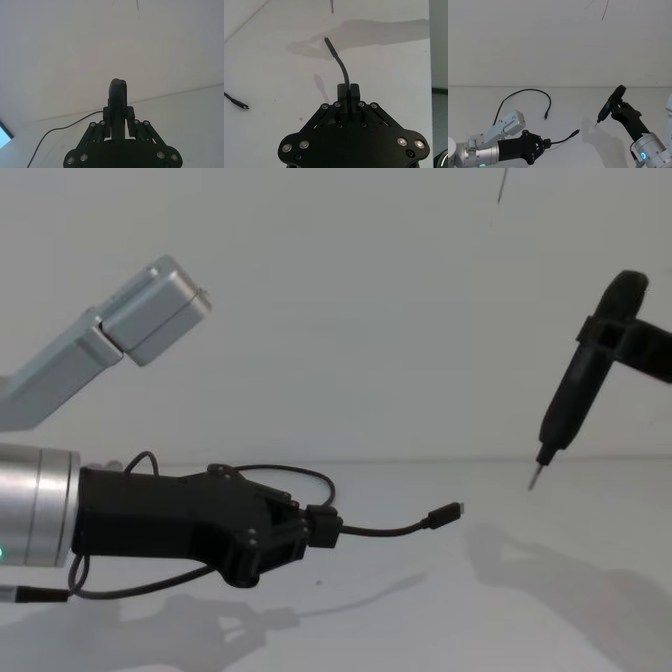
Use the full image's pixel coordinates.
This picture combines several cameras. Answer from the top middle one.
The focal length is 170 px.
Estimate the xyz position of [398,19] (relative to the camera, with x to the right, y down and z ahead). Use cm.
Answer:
(14.5, -14.8, 36.8)

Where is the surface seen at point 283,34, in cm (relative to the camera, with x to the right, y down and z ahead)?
(-13.6, -12.7, 42.4)

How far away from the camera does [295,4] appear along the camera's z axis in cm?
52.2

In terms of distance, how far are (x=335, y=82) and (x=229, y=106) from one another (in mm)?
205

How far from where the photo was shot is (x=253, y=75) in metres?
0.36

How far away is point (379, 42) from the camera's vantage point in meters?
0.33

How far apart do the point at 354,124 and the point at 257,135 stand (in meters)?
0.21

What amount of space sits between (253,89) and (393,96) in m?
0.27

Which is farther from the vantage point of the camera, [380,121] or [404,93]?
[404,93]

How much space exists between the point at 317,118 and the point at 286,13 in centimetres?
44.9

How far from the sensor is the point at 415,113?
0.23 meters

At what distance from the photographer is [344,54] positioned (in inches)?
13.16

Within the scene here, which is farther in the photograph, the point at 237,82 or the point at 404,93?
the point at 237,82

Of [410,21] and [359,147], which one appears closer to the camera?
[359,147]

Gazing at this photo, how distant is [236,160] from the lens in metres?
0.25

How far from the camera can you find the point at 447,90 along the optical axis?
4.048 ft

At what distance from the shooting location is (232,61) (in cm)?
40.1
